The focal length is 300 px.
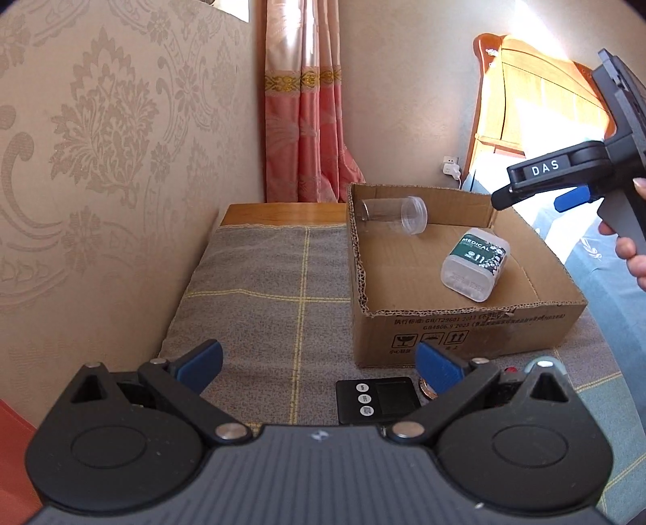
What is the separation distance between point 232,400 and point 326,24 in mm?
1010

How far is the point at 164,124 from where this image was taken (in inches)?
10.72

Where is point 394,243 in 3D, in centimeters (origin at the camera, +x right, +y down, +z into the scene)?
(10.1, -3.7, 39.6)

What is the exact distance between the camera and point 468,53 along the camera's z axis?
1028 mm

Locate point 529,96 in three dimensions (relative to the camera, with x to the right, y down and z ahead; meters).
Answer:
(1.015, -0.846, 1.004)

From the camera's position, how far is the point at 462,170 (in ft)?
4.709

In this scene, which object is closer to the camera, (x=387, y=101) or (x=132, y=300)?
(x=132, y=300)

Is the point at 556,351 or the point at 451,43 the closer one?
the point at 556,351

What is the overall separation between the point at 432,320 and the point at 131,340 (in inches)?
10.35

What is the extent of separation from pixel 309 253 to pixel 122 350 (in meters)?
0.257

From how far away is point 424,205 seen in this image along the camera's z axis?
0.425 meters

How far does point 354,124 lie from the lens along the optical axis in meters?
1.309

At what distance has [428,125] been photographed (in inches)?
51.53

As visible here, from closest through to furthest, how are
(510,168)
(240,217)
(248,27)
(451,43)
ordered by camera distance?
(510,168) → (240,217) → (248,27) → (451,43)

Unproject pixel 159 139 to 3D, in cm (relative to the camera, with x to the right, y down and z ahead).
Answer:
(-17.2, -14.1, 26.7)

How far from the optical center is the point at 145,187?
25.5cm

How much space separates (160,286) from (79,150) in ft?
0.591

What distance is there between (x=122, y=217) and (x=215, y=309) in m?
0.140

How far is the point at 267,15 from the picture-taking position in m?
0.622

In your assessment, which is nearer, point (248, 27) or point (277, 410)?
point (277, 410)

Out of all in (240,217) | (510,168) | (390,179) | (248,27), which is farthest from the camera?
(390,179)

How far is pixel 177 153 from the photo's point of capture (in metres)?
0.317

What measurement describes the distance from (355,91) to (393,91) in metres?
0.185
